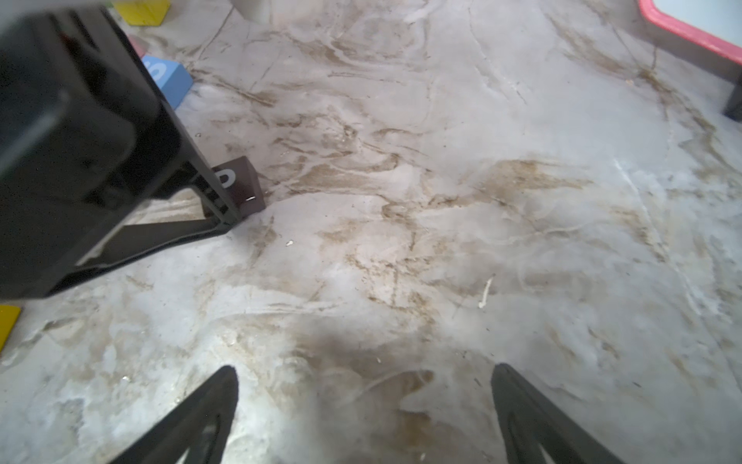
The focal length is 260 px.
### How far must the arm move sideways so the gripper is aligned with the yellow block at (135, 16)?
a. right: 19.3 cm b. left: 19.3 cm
b.

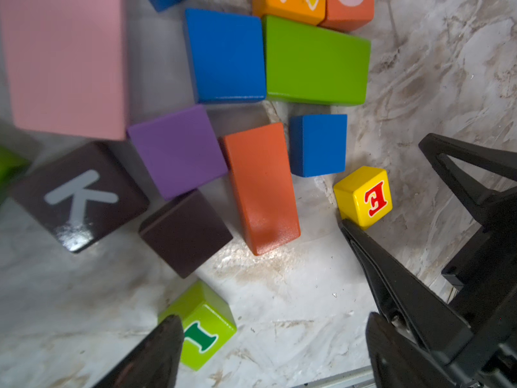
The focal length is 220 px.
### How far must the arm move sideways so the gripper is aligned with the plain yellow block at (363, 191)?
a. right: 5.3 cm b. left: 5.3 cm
a.

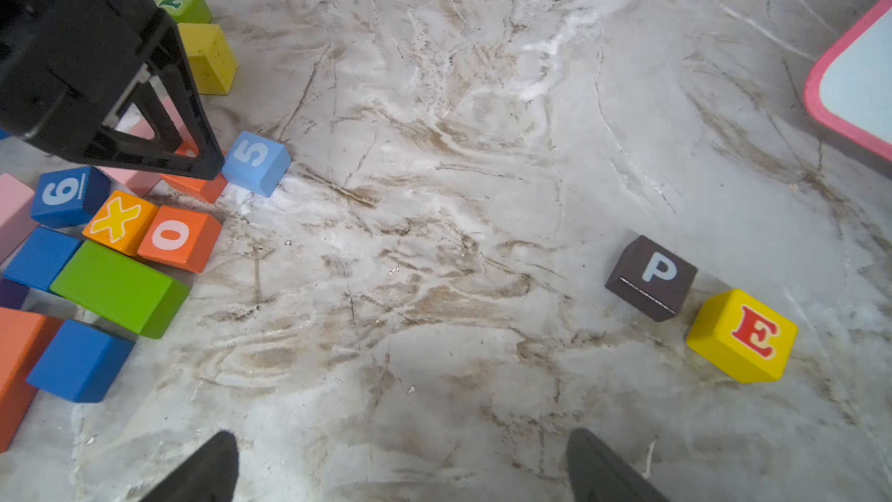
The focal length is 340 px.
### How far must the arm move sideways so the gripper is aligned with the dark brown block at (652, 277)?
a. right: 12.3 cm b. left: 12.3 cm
a.

